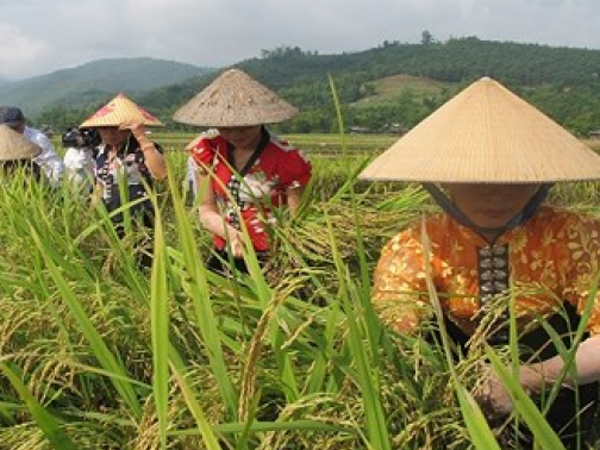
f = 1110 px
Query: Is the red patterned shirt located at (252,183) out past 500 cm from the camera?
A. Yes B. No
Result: B
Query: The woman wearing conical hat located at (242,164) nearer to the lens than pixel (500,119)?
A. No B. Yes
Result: A
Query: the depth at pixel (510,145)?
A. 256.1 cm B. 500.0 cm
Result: A
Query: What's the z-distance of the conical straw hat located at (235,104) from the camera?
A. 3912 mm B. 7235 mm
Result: A
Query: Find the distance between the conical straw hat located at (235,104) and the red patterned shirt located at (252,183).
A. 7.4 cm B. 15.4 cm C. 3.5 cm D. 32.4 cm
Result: D
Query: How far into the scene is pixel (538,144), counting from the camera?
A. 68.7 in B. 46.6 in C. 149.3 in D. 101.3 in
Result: D
